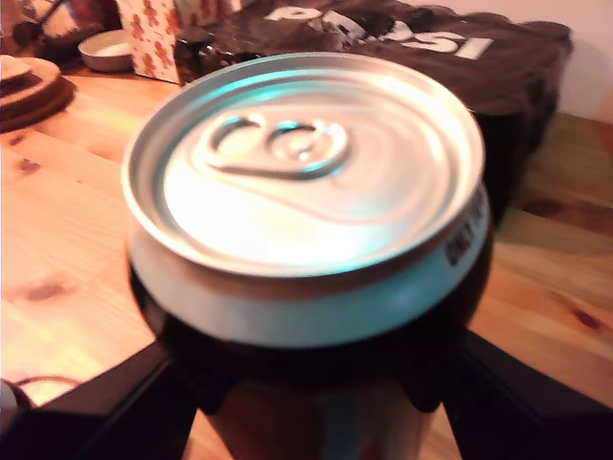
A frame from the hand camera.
Along the camera's viewing axis, point (383,352) is 6.9 centimetres out.
Seen from the camera, point (339,345) lies at a depth of 6.5 centimetres.
Point (82,234) is more remote from the camera than point (300,380) by 35.3 centimetres.
The distance between the camera and point (514,418) comes out to 8.4 centimetres.
The distance between the lens and point (372,48) is 44.1 centimetres.
The depth of point (107,89) is 65.9 centimetres.
Straight-line distance, point (82,234) to point (300,380): 41.7 centimetres.
